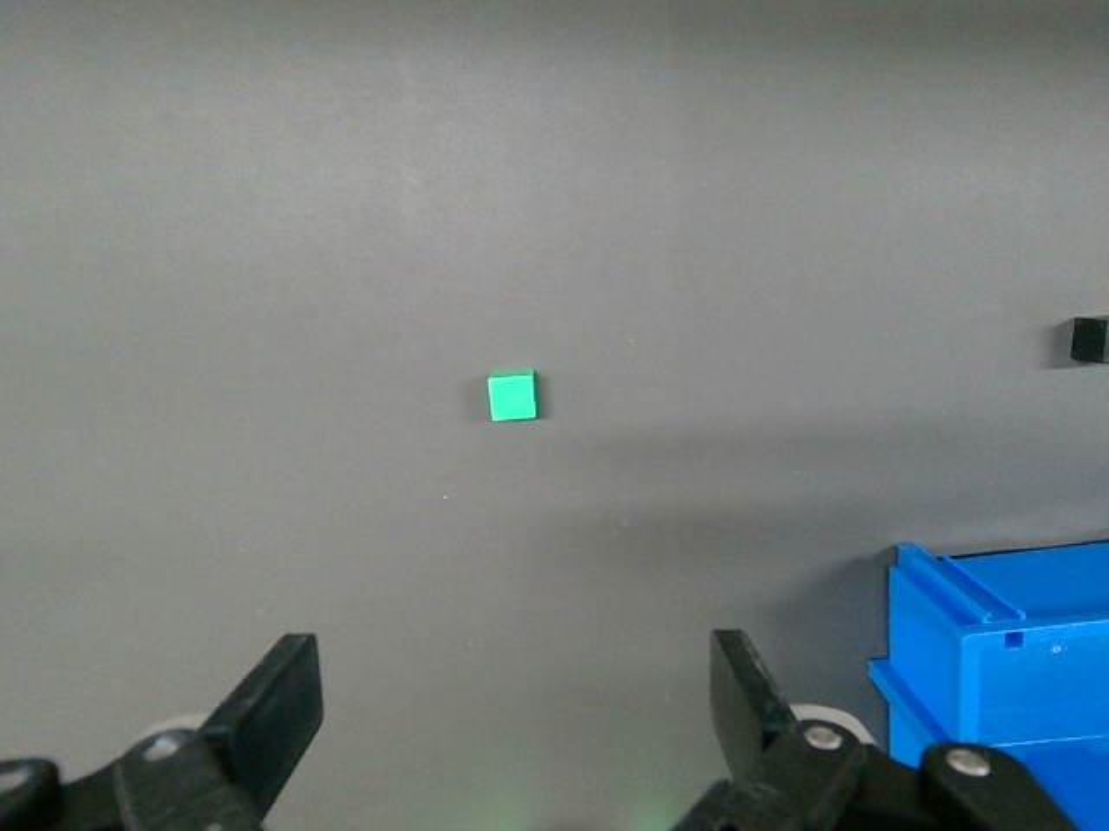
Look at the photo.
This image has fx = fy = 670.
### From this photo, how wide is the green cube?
~0.038 m

